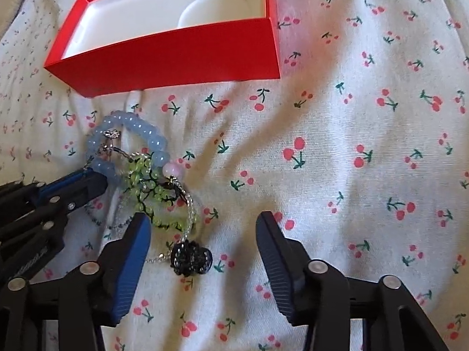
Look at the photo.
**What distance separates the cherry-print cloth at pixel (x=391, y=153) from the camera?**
12.7 cm.

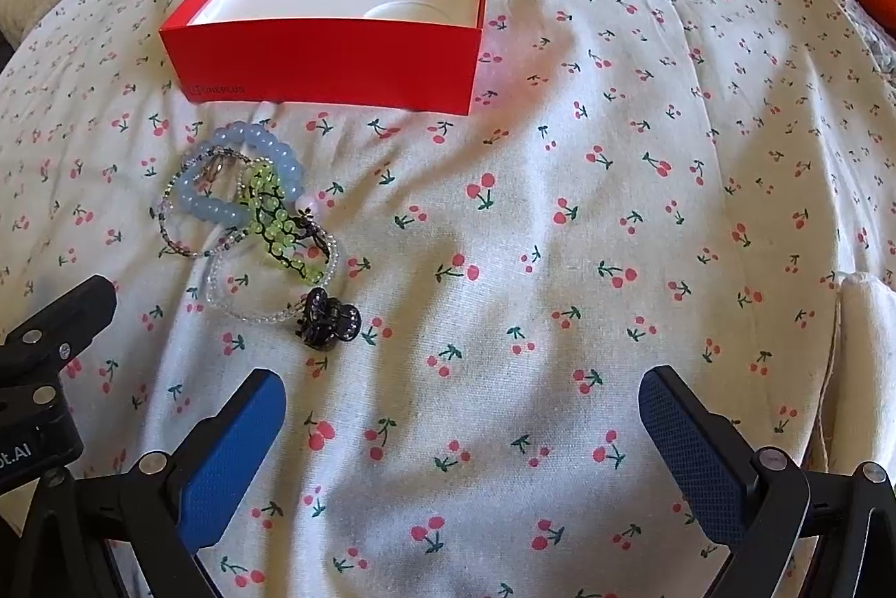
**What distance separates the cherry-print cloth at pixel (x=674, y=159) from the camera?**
22.2 cm.

